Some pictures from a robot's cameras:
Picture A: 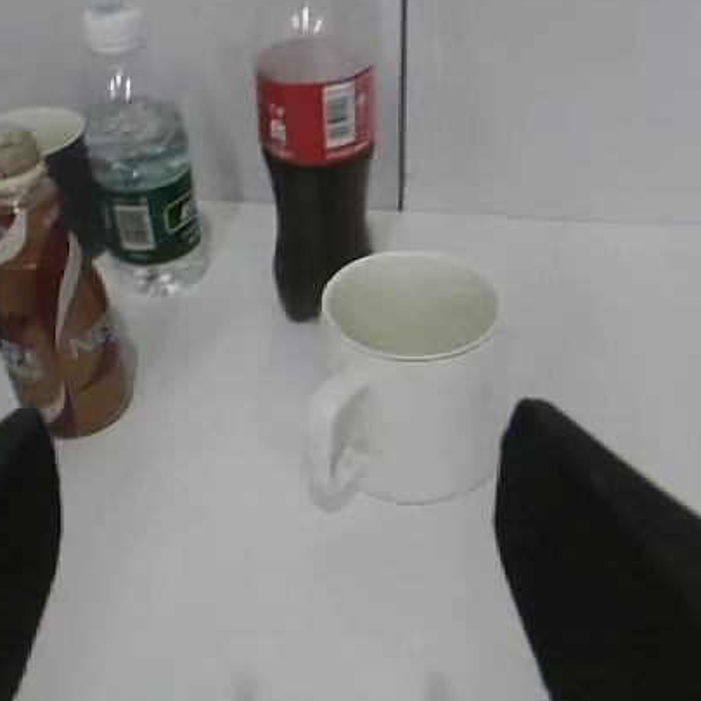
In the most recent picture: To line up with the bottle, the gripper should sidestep left.
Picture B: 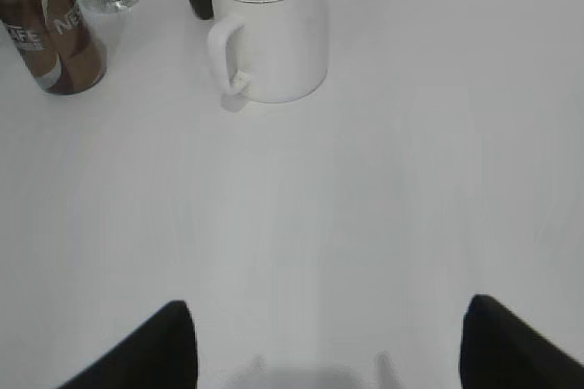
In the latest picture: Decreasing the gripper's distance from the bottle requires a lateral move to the left.
